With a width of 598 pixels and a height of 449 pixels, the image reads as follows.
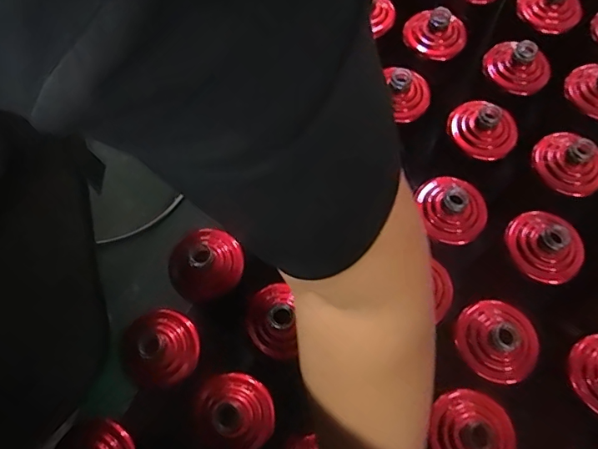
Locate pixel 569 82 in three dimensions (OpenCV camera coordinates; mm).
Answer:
(340, -179, 614)

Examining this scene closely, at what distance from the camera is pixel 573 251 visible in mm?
515

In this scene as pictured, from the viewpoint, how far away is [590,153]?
1.741 feet

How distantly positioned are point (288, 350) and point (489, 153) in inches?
12.78

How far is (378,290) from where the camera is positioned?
227 mm

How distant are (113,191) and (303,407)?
0.521 m

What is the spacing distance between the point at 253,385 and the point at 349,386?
22.1 cm

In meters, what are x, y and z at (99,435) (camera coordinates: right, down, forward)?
(-0.190, 0.200, 0.444)

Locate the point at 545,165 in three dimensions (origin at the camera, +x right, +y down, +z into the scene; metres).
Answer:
(0.282, -0.067, 0.557)

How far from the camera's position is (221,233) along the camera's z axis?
20.69 inches

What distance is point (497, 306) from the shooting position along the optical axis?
495mm

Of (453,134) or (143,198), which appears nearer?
(453,134)

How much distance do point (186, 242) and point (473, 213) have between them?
1.029ft

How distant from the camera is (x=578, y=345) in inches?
20.06

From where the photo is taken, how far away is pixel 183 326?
0.485m

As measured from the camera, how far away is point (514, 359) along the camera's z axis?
0.477m

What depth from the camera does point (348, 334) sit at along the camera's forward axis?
0.250m

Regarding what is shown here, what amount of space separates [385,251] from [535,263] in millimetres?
361

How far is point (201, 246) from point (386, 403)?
297mm

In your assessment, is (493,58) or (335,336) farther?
(493,58)

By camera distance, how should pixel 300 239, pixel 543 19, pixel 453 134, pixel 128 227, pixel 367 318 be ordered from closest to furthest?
pixel 300 239
pixel 367 318
pixel 453 134
pixel 543 19
pixel 128 227

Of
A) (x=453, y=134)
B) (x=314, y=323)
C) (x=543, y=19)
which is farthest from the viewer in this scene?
(x=543, y=19)

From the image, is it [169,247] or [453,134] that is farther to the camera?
[169,247]
